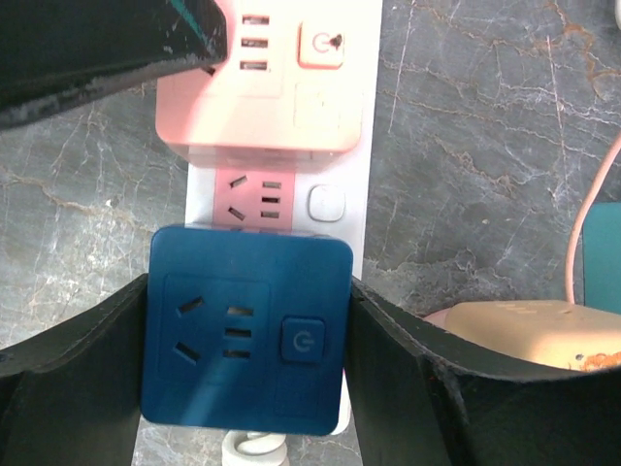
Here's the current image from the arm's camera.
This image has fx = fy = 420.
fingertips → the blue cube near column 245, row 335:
0.033m
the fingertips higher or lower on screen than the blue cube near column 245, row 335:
higher
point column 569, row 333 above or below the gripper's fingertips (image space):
below
